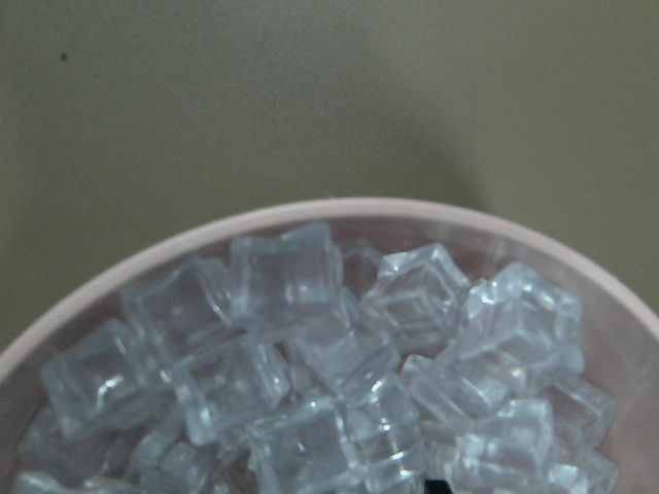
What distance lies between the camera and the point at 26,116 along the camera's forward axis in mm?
174

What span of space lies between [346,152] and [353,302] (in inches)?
3.06

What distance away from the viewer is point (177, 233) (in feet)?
0.613

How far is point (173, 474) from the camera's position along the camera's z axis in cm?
13.1

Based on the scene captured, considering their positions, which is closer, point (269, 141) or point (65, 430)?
point (65, 430)

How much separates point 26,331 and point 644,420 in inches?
8.47

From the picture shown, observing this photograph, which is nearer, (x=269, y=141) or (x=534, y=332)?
(x=534, y=332)

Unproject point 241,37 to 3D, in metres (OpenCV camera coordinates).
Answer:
(-0.034, -0.079, 0.180)

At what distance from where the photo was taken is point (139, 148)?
0.181 metres

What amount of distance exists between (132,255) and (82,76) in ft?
0.225

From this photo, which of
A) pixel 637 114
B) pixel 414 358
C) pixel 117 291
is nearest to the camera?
pixel 117 291

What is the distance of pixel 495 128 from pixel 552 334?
10.1 centimetres

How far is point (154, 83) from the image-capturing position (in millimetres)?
178

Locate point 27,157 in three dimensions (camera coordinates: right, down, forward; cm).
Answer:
(-11.3, -3.3, 17.6)

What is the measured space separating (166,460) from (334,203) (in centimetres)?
10.5

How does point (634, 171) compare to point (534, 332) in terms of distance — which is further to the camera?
point (634, 171)

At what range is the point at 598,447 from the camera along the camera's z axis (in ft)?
0.494

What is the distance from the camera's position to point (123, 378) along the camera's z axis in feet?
0.379

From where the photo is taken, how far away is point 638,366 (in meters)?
0.133

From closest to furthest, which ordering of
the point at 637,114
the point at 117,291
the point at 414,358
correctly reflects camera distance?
the point at 117,291, the point at 414,358, the point at 637,114

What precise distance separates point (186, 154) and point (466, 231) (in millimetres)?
109

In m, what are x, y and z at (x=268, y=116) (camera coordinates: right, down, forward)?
(-0.024, -0.050, 0.185)

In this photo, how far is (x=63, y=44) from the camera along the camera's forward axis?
0.173 meters
